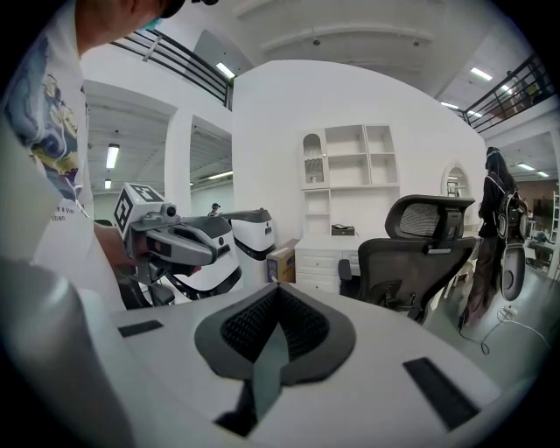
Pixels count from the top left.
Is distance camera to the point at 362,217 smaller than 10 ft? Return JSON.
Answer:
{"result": true}
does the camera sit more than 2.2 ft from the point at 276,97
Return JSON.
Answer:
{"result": true}
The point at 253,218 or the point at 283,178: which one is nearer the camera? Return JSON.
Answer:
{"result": "point at 253,218"}
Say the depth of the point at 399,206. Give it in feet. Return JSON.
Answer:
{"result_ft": 1.1}
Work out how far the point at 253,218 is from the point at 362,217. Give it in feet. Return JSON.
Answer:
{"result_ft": 3.8}
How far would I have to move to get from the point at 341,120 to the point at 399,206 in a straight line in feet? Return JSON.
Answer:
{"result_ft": 4.8}
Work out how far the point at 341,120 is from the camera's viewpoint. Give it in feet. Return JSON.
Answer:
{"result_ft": 4.0}
